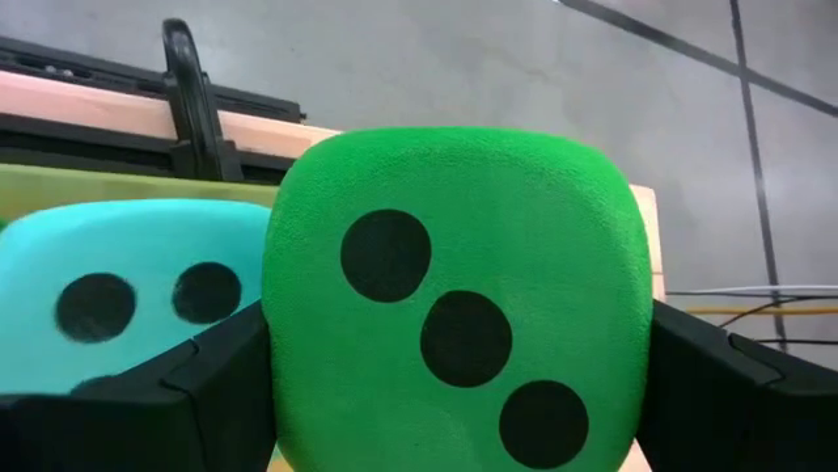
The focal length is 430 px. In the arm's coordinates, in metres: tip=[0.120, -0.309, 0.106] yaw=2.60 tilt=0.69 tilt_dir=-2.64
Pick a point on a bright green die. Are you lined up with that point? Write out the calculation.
Bright green die: at (457, 302)
Spot straight below the gripper: (458, 307)
Offset right in the image ~ -0.015 m
Offset up in the image ~ -0.001 m
Image right, in the arm's axes = (cos(yaw), sin(yaw)) = (cos(2.60), sin(2.60)) = (-0.857, 0.516)
Image up, in the arm's axes = (-sin(yaw), cos(yaw)) = (-0.516, -0.857)
Move = offset right * image right + offset up * image up = -0.015 * (-0.857, 0.516) + (-0.001) * (-0.516, -0.857) = (0.013, -0.007) m
New position = tip + move = (0.120, -0.309) + (0.013, -0.007) = (0.133, -0.316) m
Length of the move = sqrt(0.013**2 + (-0.007)**2) = 0.015 m
Lined up (within 0.02 m)? 0.015 < 0.02, so yes
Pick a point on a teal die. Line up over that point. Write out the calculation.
Teal die: at (131, 295)
Spot straight below the gripper: (458, 307)
Offset right in the image ~ -0.077 m
Offset up in the image ~ 0.002 m
Image right, in the arm's axes = (cos(yaw), sin(yaw)) = (cos(2.60), sin(2.60)) = (-0.857, 0.516)
Image up, in the arm's axes = (-sin(yaw), cos(yaw)) = (-0.516, -0.857)
Move = offset right * image right + offset up * image up = -0.077 * (-0.857, 0.516) + 0.002 * (-0.516, -0.857) = (0.065, -0.041) m
New position = tip + move = (0.120, -0.309) + (0.065, -0.041) = (0.185, -0.350) m
Length of the move = sqrt(0.065**2 + (-0.041)**2) = 0.077 m
Lined up before moving (within 0.02 m)? 0.077 >= 0.02, so no
